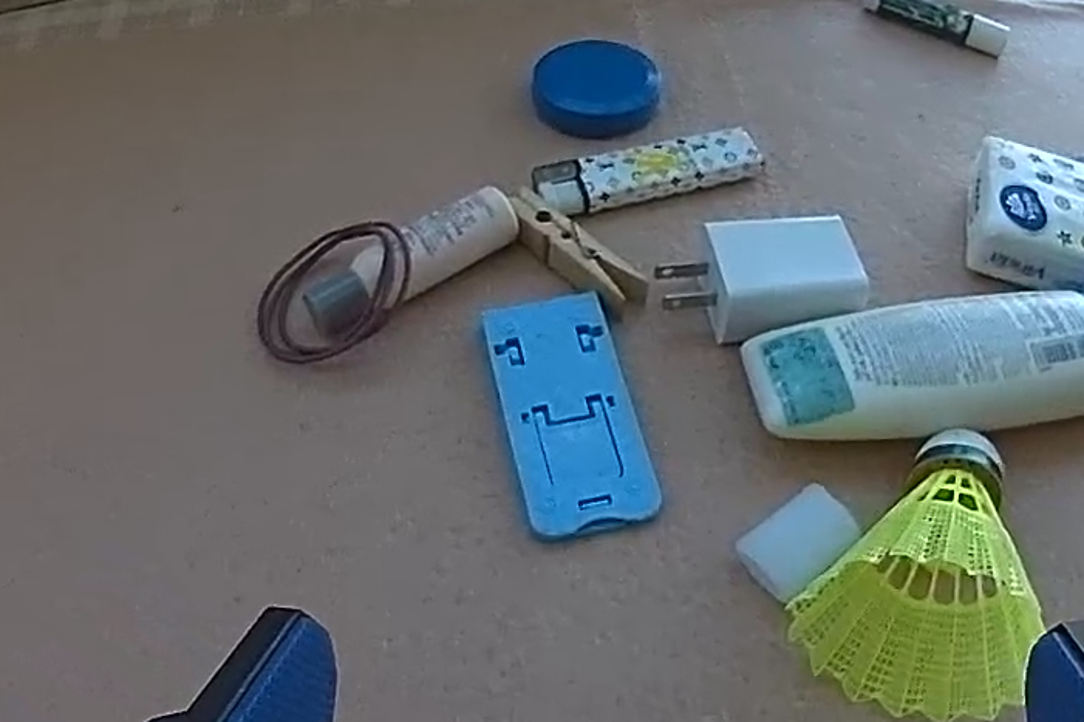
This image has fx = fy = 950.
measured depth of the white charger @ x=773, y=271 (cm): 29.0
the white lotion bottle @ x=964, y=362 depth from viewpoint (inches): 10.6
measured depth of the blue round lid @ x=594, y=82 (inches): 13.9
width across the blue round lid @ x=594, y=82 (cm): 5.0
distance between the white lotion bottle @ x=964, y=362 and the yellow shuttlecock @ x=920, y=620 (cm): 8.6
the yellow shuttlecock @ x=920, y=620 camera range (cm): 21.6
